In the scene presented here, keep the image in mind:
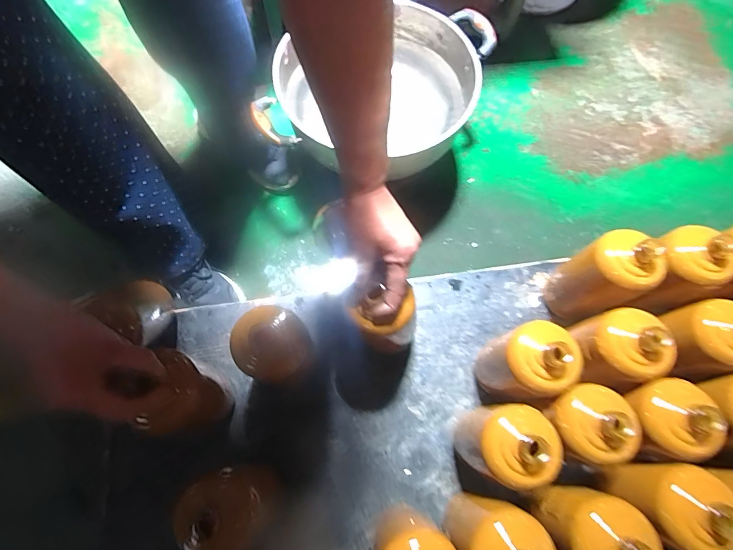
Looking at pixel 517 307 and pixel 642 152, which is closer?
pixel 517 307

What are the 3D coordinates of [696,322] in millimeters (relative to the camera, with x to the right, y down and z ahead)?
(374, 54, 452)

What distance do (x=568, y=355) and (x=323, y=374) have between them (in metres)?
0.317

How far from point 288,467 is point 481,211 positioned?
57.0cm

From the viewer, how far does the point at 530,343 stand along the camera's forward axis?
1.458 ft

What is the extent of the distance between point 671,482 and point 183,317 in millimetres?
627

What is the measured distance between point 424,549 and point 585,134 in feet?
2.773

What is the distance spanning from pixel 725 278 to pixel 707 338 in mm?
75

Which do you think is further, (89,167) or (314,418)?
(314,418)

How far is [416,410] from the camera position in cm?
55.9

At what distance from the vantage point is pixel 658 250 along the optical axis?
0.442m

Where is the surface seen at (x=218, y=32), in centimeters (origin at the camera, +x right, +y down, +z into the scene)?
(-19.2, -31.5, 51.9)

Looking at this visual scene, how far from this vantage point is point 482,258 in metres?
0.758

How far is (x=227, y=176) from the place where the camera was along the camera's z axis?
0.871 m

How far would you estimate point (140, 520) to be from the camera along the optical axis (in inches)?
19.95

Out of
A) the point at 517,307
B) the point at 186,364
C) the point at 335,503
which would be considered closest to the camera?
the point at 186,364

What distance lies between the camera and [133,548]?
492 millimetres

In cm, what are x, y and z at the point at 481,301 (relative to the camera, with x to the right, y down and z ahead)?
(17.7, 4.0, 61.7)

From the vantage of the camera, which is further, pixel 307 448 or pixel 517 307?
pixel 517 307

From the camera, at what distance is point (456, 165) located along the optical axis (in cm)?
83.2

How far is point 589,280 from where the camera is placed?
22.82 inches

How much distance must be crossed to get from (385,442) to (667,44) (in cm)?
115.8

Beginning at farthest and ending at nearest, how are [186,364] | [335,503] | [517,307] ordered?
1. [517,307]
2. [335,503]
3. [186,364]
